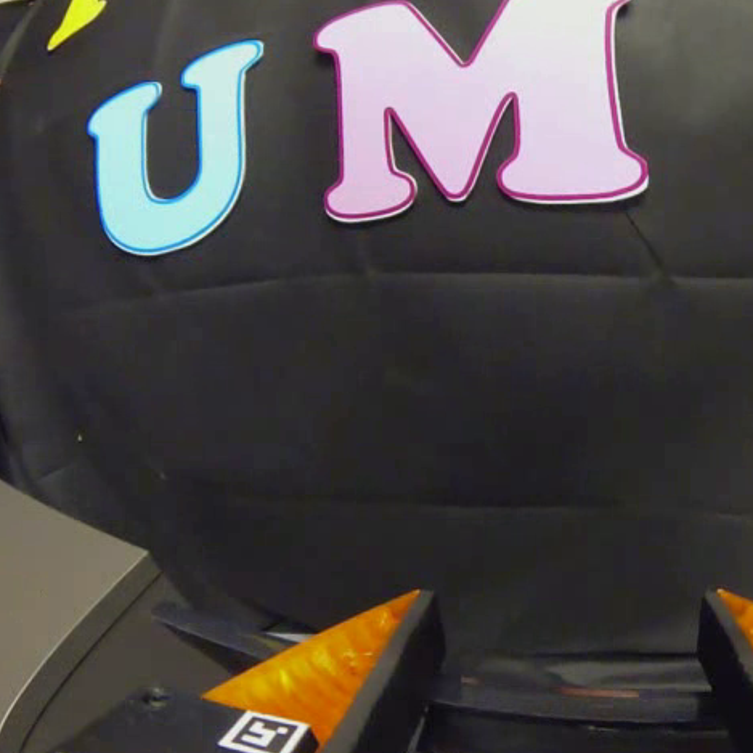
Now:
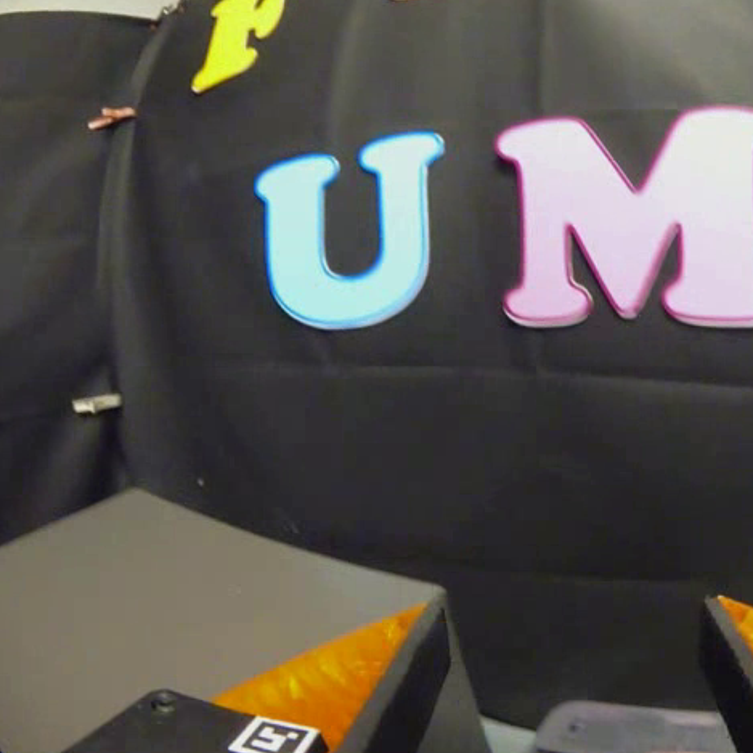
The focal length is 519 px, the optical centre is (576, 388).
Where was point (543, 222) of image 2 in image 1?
[362, 109]
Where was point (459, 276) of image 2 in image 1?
[280, 181]
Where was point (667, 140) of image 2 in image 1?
[502, 9]
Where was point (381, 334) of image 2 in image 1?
[206, 254]
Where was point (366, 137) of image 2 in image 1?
[191, 57]
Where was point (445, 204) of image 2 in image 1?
[264, 109]
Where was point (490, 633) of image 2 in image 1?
[369, 573]
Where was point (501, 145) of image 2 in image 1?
[320, 38]
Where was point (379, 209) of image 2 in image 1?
[198, 124]
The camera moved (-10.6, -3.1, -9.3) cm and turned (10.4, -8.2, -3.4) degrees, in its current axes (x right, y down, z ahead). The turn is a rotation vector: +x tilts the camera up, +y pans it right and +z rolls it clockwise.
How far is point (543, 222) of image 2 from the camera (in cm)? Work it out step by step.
Same point in image 1: (362, 109)
Lens distortion: too large to triangulate
Estimated depth ≈ 64.3 cm
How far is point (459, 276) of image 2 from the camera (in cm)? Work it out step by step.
Same point in image 1: (280, 181)
Lens distortion: too large to triangulate
Estimated depth ≈ 67.7 cm
